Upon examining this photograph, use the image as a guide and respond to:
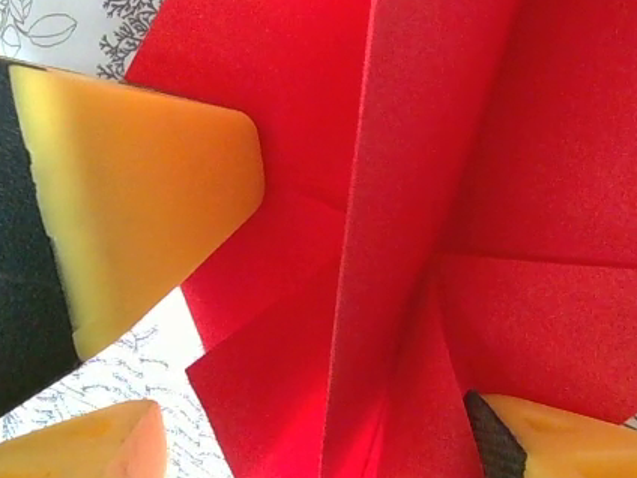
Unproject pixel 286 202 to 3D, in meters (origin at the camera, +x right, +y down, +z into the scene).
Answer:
(-0.006, -0.006, 0.100)

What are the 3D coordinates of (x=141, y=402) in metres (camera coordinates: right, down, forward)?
(-0.026, 0.024, 0.087)

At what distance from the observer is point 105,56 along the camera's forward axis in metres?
0.14

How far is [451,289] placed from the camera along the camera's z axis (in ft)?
0.31

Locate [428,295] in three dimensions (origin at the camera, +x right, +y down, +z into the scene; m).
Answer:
(0.018, 0.009, 0.096)

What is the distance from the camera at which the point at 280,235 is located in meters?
0.10

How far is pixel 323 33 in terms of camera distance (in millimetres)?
90

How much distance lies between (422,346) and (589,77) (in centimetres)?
4.8

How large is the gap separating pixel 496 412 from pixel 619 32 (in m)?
0.06

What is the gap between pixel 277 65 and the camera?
0.09 metres

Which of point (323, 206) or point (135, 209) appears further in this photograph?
point (323, 206)

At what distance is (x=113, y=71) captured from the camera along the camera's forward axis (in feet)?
0.47

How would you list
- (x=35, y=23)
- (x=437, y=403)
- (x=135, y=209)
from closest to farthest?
(x=135, y=209) < (x=437, y=403) < (x=35, y=23)

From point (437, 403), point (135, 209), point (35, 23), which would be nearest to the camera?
point (135, 209)

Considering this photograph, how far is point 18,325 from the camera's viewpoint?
0.07 metres

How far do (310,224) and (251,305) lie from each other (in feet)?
0.06

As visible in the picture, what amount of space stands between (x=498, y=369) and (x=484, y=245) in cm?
1.9

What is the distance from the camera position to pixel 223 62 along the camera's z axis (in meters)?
0.09

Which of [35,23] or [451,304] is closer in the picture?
[451,304]

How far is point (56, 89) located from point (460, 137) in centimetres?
5.4

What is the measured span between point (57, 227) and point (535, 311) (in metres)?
0.07

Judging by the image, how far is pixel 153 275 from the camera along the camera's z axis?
7.6cm
